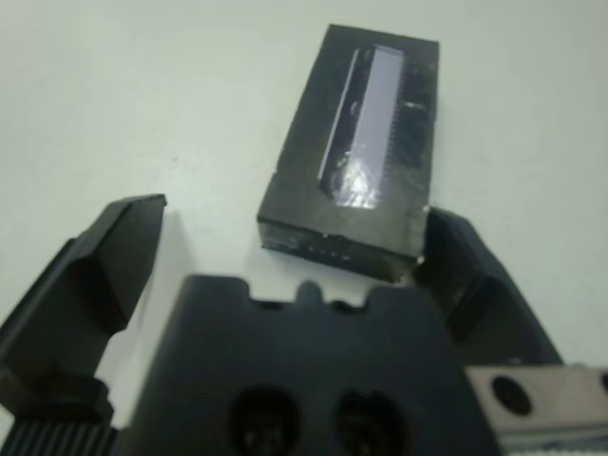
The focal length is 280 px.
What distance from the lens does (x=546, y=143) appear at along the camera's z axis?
0.506 ft

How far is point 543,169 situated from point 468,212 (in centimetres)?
5.4

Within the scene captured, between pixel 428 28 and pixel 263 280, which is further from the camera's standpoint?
pixel 428 28

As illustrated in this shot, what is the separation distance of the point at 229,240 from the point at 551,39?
25.8cm

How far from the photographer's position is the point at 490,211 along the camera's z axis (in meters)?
0.141

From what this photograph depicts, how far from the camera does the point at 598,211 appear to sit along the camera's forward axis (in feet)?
0.456

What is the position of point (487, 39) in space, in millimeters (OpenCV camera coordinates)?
(135, -128, 186)

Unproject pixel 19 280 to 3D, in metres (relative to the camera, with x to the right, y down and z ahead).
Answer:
(-0.121, 0.023, 0.124)

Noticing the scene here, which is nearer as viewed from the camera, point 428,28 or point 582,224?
point 582,224

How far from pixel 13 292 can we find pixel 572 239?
0.863 feet

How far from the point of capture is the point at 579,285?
0.124 meters

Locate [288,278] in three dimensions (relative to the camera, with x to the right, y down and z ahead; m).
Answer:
(0.000, 0.022, 0.122)

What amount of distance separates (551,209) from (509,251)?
0.121 ft

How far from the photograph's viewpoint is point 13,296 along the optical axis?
4.78 inches

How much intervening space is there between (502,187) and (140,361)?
0.189m

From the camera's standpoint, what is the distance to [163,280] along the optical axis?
12.4 cm

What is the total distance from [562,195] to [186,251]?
7.59 inches

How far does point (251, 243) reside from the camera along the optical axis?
5.11 inches

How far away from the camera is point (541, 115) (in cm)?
16.1

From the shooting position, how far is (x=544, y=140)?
15.5 cm
